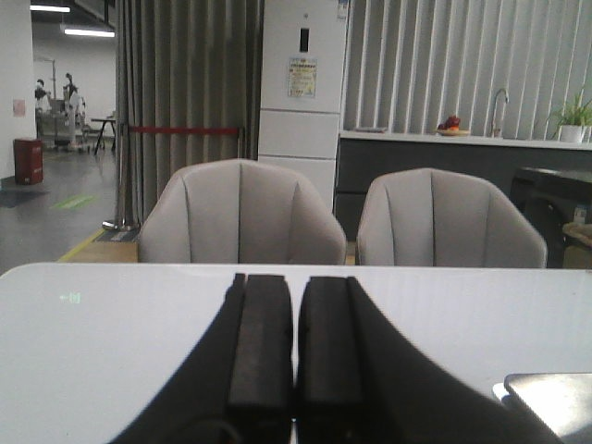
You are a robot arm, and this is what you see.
Q1. Hey, which is nearer the camera, pixel 524,264 or pixel 57,354?
A1. Pixel 57,354.

Q2. What is the range offset of pixel 102,427 behind pixel 226,412?
A2. About 35.0 centimetres.

Q3. Where along the depth axis is pixel 310,190, counting from the camera?
A3. About 117.2 centimetres.

Q4. Can you measure pixel 226,412 to pixel 417,245?
A4. About 121.2 centimetres.

Q5. How far is it from pixel 524,264 over to pixel 102,427?
A5. About 104.2 centimetres.

Q6. How far is pixel 310,190 to pixel 57,354?
A6. About 73.9 centimetres.

